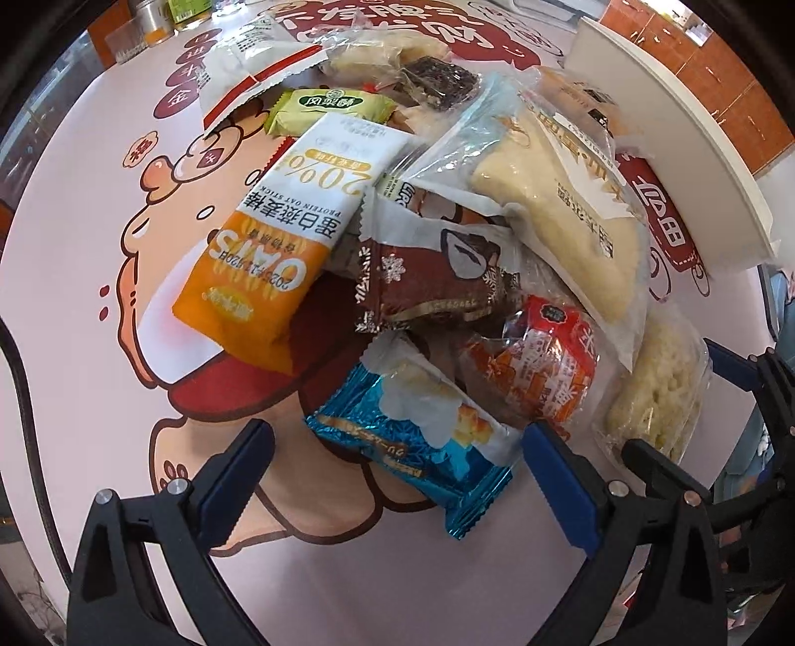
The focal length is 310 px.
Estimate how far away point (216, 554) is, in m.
0.095
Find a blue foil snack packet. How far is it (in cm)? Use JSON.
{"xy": [396, 411], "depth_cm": 10.0}
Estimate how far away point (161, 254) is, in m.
0.121
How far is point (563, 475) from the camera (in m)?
0.074
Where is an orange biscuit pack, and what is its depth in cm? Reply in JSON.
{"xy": [247, 285], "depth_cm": 8.7}
